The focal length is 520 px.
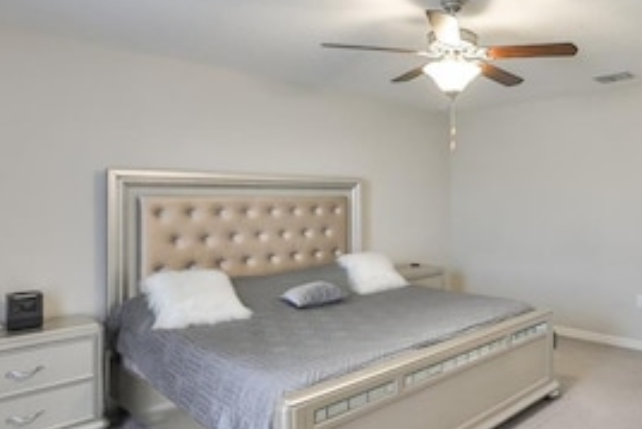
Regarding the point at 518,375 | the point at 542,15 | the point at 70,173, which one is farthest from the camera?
the point at 70,173

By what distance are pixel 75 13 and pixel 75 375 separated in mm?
1858

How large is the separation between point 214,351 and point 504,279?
317 centimetres

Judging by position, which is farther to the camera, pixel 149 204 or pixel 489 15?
pixel 149 204

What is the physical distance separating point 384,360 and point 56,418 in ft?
5.84

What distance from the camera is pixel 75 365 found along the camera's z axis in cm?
326

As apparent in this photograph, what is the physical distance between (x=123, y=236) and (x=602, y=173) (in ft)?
11.7

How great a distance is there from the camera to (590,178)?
4058 millimetres

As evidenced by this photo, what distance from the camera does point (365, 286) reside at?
392 centimetres

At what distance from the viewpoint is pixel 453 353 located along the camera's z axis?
2.56 meters

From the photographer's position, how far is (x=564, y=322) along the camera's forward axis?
14.3ft

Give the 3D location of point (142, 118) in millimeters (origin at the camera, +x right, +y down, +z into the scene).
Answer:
(-1003, -628, 3765)

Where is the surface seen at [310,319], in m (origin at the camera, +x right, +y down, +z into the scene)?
(0.02, 0.59, 3.15)

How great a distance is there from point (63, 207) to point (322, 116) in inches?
72.7

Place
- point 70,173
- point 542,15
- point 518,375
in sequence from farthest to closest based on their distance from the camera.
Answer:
1. point 70,173
2. point 518,375
3. point 542,15

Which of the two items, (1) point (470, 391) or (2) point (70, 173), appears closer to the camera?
(1) point (470, 391)

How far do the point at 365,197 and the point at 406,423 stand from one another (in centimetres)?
254

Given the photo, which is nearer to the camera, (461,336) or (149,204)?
(461,336)

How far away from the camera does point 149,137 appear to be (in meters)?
3.79

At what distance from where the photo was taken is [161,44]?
138 inches

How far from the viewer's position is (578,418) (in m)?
2.78

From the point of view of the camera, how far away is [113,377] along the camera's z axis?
3628mm

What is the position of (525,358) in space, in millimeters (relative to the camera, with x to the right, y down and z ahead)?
(1267, 871, 2941)
